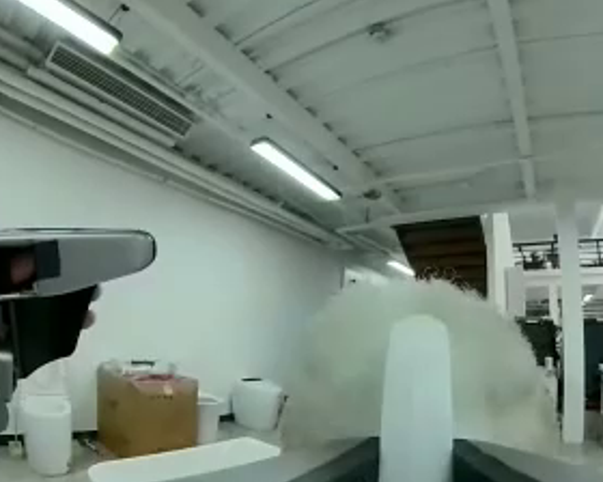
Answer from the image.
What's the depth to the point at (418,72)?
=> 213.0 centimetres
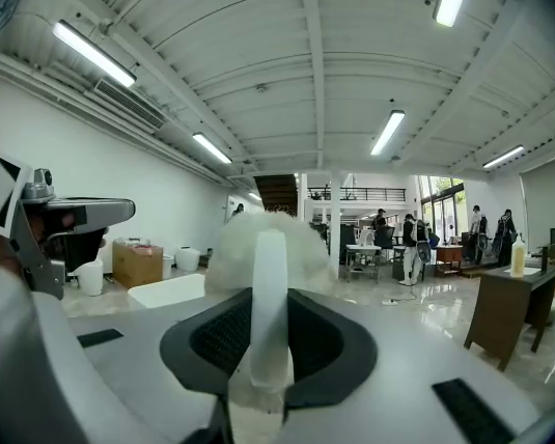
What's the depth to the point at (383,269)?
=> 354.9 centimetres
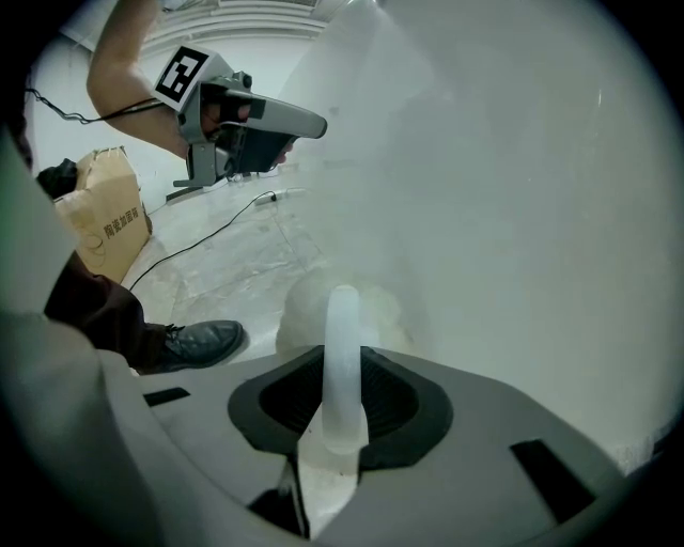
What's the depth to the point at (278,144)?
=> 16.3 centimetres
